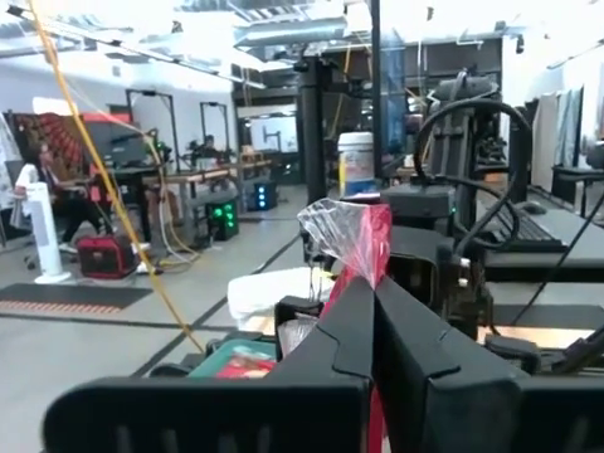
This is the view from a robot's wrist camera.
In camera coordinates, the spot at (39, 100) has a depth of 5.32 meters.
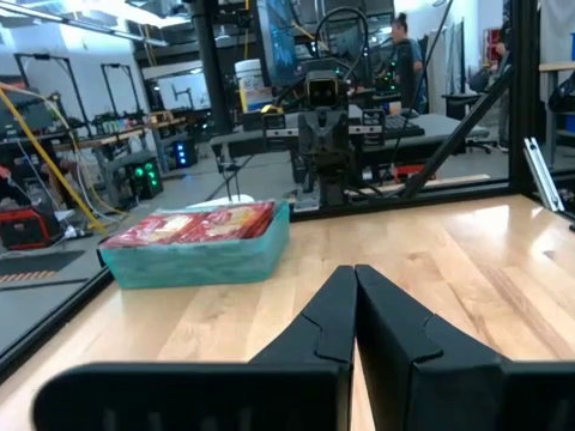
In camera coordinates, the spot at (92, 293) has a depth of 0.59 meters.
